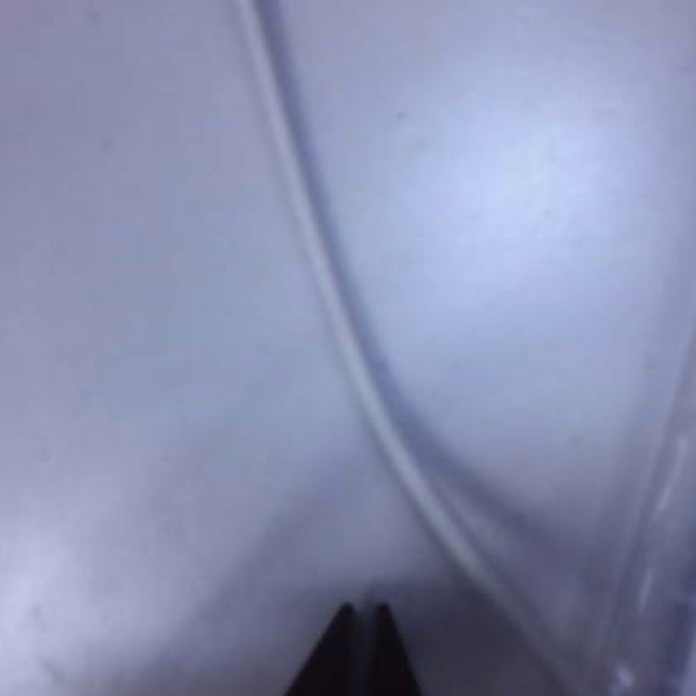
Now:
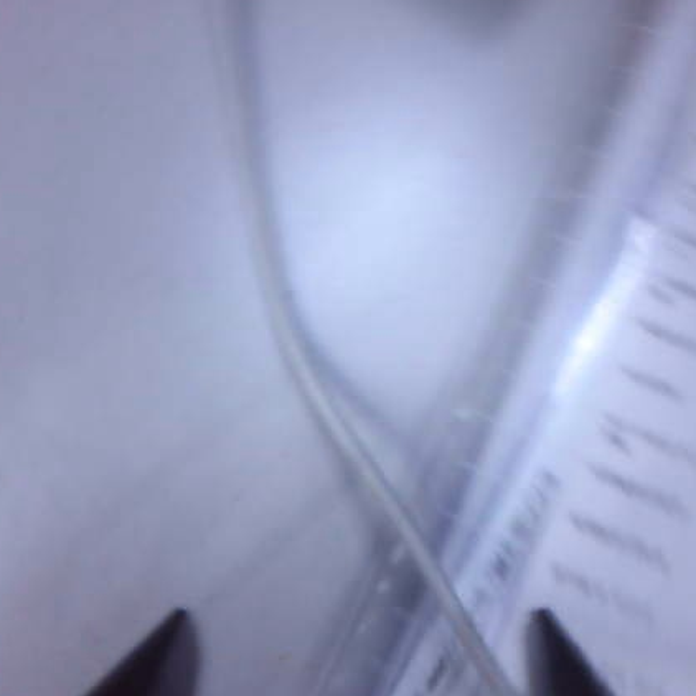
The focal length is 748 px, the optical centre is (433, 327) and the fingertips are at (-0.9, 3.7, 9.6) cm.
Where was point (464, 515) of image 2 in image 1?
[693, 678]
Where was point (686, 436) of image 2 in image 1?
out of view
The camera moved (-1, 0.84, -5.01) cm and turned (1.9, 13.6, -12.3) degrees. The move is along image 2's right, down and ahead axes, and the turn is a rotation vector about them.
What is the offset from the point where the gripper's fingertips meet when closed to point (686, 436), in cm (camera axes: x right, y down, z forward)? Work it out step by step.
Same point in image 1: out of view, so can't triangulate
Depth ≈ 15.6 cm
Right of the camera = (x - centre x) * depth / focal length = (686 - 433) * 15.6 / 748 = 5.3 cm
Down from the camera = (y - centre y) * depth / focal length = (436 - 327) * 15.6 / 748 = 2.3 cm
Offset = (right, down, depth) - fingertips = (5.3, 2.3, 15.6) - (-0.9, 3.7, 9.6) = (6.2, -1.4, 6.0) cm
Between the fingers? no
